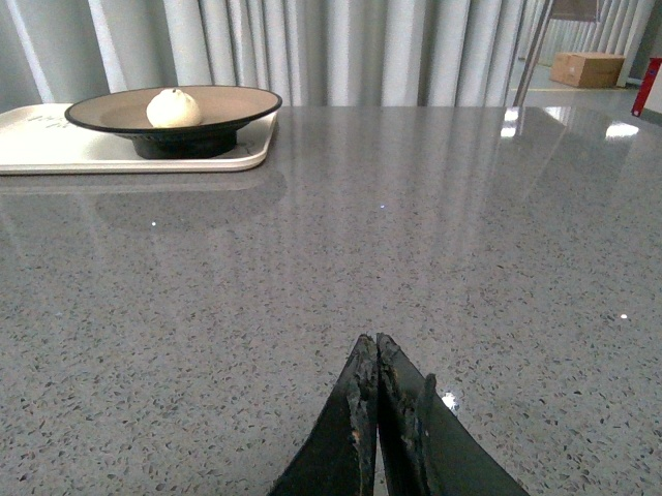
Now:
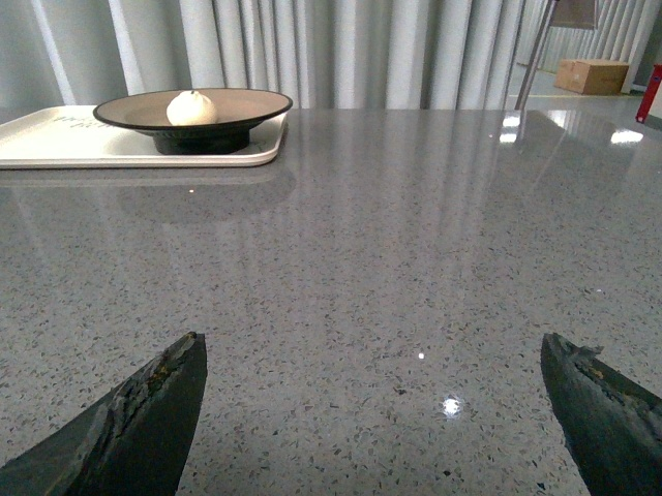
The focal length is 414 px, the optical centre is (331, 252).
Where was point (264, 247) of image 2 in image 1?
[248, 266]
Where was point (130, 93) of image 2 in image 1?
[112, 90]
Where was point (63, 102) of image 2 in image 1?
[41, 99]
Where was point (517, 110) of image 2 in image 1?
[516, 106]
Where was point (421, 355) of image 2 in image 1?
hidden
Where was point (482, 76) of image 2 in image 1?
[482, 72]
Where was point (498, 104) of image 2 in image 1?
[498, 101]
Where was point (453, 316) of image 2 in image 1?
[462, 351]
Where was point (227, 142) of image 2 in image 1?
[211, 144]
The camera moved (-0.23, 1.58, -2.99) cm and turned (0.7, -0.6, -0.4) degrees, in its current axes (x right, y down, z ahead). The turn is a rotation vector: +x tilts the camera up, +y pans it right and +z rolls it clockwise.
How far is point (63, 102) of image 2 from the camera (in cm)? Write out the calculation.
Same point in image 1: (41, 99)
Lens distortion: small
With the camera's turn undone = (41, 99) rotated by (-0.7, 0.6, 0.4) degrees = (50, 104)
Disparity in x = 50 - 63 = -13 px
Pixels from centre = 50 - 331 = -281 px
Depth = (focal length · move right - pixels from centre · move ahead) / disparity = (414 · (-0.23) - (-281) · (-2.99)) / (-13) = (-95.22 - 840.19) / (-13) = -935.41 / (-13) = 72.0 cm
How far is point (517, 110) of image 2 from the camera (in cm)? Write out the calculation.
Same point in image 1: (516, 106)
Lens distortion: small
With the camera's turn undone = (516, 106) rotated by (-0.7, 0.6, 0.4) degrees = (521, 112)
Disparity in x = 521 - 517 = 4 px, too small to triangulate
Depth ≈ 72.2 cm
